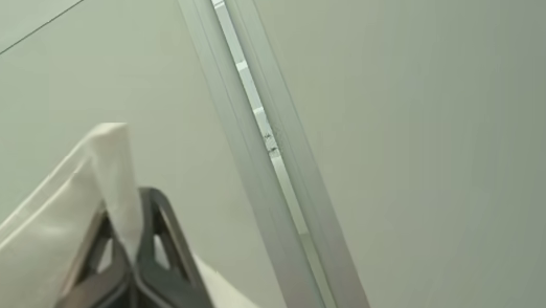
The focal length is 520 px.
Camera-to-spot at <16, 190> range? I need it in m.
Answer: 0.518m.
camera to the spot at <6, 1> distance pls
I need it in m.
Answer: 0.536m.
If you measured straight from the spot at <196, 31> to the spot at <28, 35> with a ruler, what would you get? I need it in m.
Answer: 0.197m.
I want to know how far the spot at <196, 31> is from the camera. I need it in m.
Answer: 0.493m.
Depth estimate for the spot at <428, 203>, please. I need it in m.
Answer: 0.478m.
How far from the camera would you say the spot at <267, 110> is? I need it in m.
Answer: 0.481m.
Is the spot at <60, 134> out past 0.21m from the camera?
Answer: Yes.
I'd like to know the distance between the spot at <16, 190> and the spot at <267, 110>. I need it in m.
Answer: 0.282m.
